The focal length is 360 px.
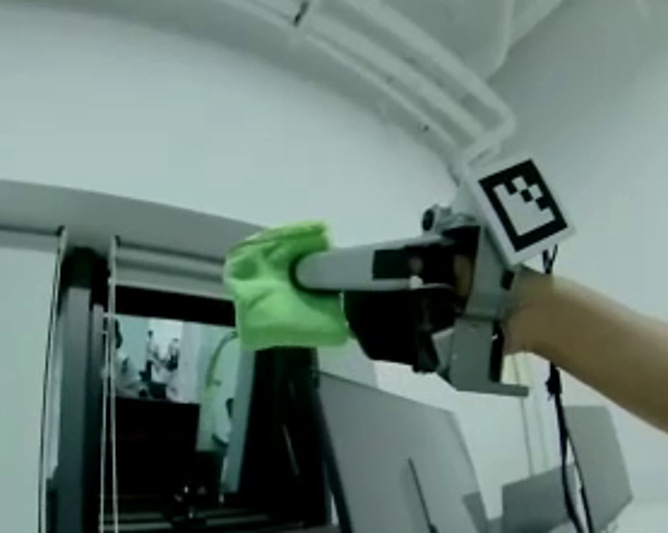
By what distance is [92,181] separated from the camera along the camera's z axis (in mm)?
750

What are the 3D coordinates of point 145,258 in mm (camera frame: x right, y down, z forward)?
(-506, -43, 928)

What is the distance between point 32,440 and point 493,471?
5.144 feet

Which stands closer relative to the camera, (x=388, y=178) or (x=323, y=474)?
(x=323, y=474)

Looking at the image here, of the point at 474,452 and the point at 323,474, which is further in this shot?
the point at 474,452

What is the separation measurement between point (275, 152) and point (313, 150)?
0.711ft

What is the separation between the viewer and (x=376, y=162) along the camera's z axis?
175.7 cm

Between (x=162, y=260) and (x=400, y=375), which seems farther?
(x=400, y=375)

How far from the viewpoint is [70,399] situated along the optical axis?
656 millimetres

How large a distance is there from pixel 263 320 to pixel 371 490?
0.544 ft

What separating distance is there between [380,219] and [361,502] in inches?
51.28

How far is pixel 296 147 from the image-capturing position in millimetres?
1385

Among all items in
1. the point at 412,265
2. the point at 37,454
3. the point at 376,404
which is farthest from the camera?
the point at 37,454

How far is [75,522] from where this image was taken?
1.704 feet

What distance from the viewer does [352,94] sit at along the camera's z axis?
2017mm

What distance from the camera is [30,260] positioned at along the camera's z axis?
687mm

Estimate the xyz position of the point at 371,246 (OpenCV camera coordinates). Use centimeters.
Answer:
(2.5, -1.4, 26.2)

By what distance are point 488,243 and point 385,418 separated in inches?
8.36

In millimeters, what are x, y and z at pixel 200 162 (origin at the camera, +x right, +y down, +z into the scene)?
(-358, -314, 1019)

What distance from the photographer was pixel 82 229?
2.653 feet

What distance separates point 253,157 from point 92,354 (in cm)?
78.9

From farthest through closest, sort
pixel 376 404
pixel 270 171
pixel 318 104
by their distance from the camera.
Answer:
1. pixel 318 104
2. pixel 270 171
3. pixel 376 404

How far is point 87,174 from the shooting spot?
29.60 inches
